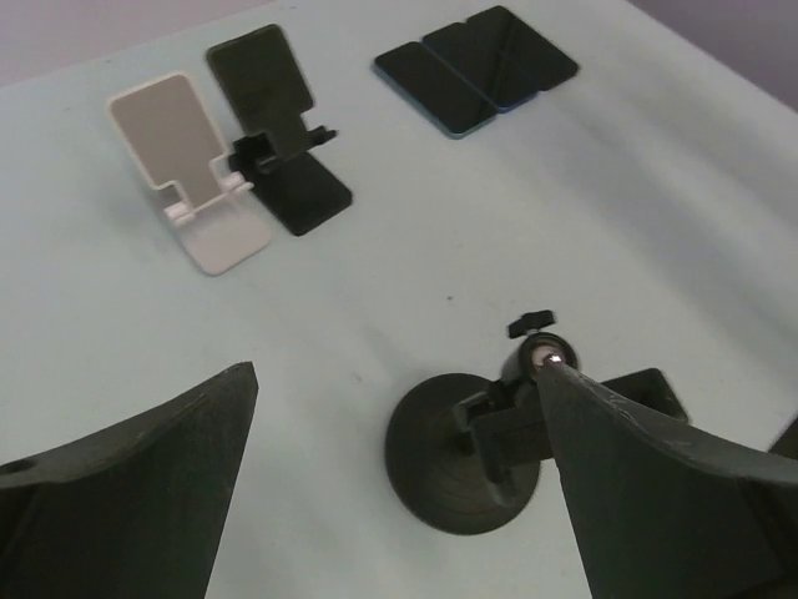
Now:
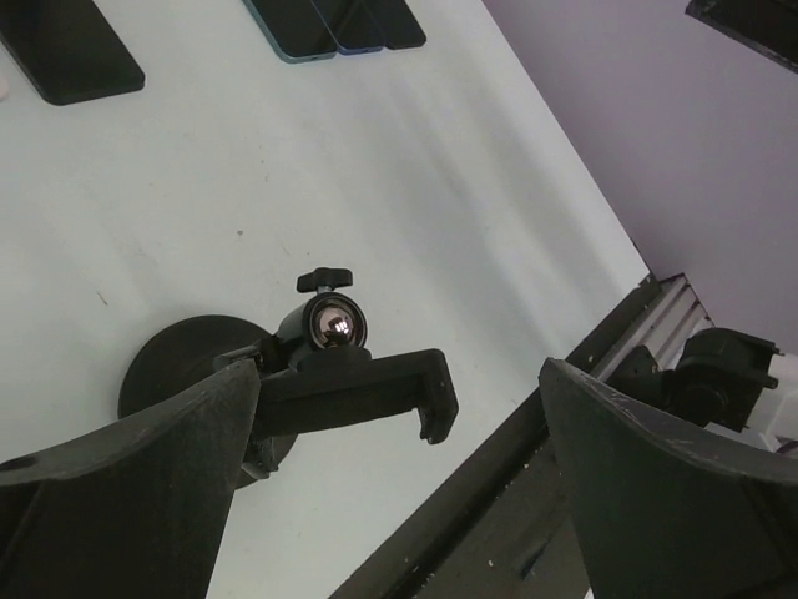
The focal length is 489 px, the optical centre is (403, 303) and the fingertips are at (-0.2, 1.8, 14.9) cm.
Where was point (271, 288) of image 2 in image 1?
[486, 341]
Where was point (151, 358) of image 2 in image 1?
[401, 420]
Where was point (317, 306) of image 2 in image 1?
[528, 347]
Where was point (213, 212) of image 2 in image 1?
[425, 286]
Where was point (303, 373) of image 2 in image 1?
[523, 407]
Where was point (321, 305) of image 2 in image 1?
[531, 346]
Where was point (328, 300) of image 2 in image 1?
[537, 340]
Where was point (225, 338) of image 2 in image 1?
[456, 391]
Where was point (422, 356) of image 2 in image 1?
[640, 377]
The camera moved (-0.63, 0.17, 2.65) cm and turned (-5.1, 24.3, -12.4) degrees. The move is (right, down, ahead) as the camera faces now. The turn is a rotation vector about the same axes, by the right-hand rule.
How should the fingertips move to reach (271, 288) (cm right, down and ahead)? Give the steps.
In image 1: (486, 341)
Lens distortion: small
Corrected for the turn = (486, 341) rotated by (5.1, -24.3, 12.4) degrees = (271, 292)
Parallax in y = 292 − 288 = 4 px, too small to triangulate
Depth ≈ 36.3 cm
Right of the camera = (x − centre x) × depth ÷ focal length = (271 − 403) × 36.3 ÷ 489 = -9.8 cm
Down from the camera = (y − centre y) × depth ÷ focal length = (288 − 303) × 36.3 ÷ 489 = -1.1 cm
Offset = (right, down, depth) − fingertips = (-9.8, -1.1, 36.3) − (-0.2, 1.8, 14.9) = (-9.6, -2.9, 21.4) cm
If I closed now, would that point be between the fingertips? no
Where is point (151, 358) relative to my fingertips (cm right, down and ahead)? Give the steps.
In image 1: (401, 420)
Lens distortion: small, but the parallax is too slight for a reliable depth
Depth ≈ 29.6 cm
Right of the camera ≈ -15.4 cm
Down from the camera ≈ 3.4 cm
Offset = (right, down, depth) − fingertips = (-15.4, 3.4, 29.6) − (-0.2, 1.8, 14.9) = (-15.2, 1.6, 14.7) cm
If I closed now, would that point be between the fingertips? no
